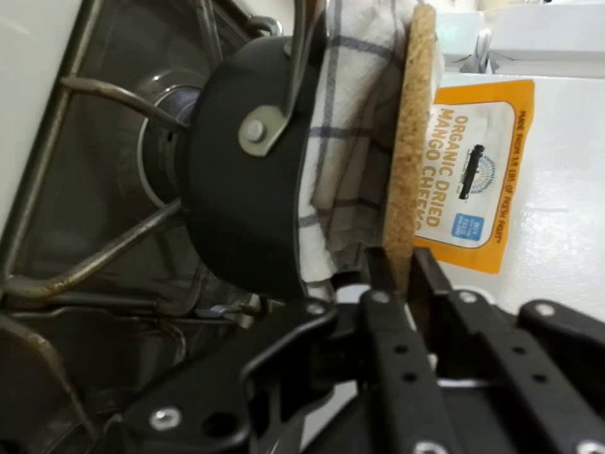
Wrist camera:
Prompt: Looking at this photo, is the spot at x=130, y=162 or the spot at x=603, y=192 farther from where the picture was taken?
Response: the spot at x=603, y=192

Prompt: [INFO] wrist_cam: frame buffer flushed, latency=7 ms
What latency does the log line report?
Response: The log line reports a latency of 7 ms.

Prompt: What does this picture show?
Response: A gripper reaches toward a cork board beside a dark pot covered with a checked cloth on a stovetop, with an orange and white dried mango package nearby.

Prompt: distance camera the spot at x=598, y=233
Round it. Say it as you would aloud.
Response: sixteen inches

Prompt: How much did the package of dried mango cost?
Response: Can't tell from the photo

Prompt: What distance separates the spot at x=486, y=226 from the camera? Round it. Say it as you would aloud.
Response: fourteen inches

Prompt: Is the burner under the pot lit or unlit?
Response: No flame is visible

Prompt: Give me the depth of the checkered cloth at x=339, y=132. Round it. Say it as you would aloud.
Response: nine inches

